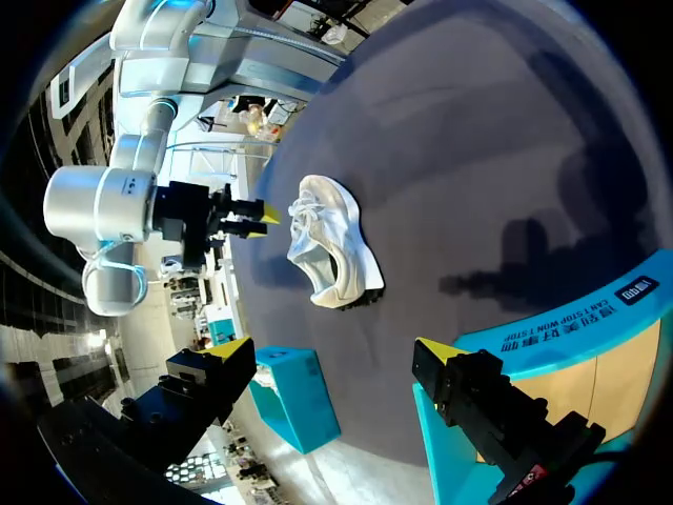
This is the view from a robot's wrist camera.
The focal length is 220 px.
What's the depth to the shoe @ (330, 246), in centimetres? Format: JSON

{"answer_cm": 35.6}

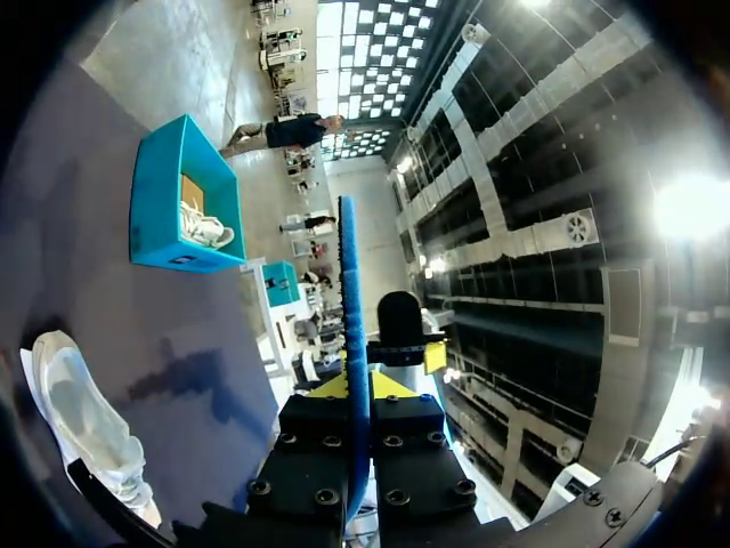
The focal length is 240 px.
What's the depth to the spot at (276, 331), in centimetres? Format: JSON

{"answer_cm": 148.0}

